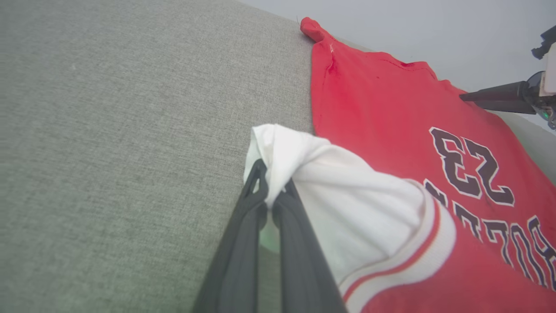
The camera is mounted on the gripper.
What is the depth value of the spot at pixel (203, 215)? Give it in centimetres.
About 12.1 centimetres
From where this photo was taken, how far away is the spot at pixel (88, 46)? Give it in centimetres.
About 16.9 centimetres
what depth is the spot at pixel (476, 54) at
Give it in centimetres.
About 49.6 centimetres
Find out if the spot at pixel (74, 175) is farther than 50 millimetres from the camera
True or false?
True
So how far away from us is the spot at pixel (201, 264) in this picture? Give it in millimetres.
About 109 millimetres
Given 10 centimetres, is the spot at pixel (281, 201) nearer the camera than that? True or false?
True
